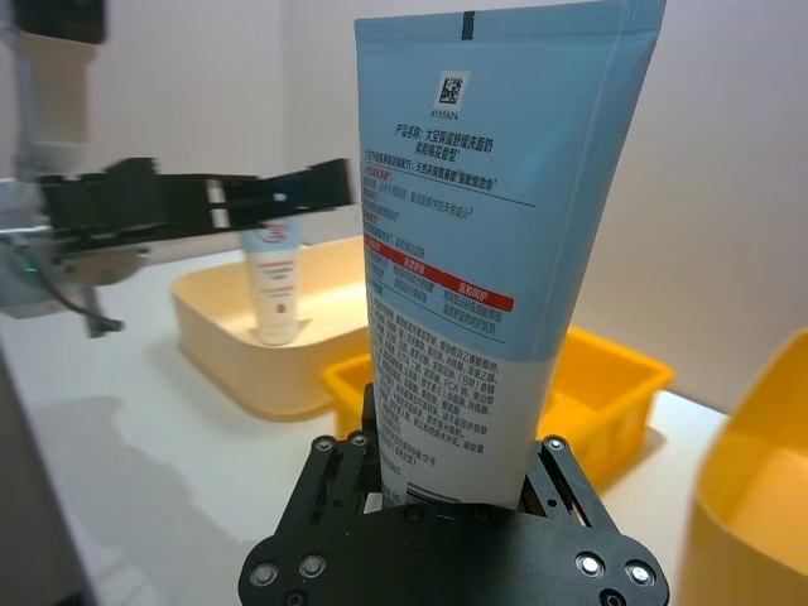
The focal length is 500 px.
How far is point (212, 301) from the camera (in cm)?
59.8
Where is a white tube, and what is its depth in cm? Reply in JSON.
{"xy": [270, 246], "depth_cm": 54.5}
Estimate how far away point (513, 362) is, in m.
0.10
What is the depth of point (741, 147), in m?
0.42
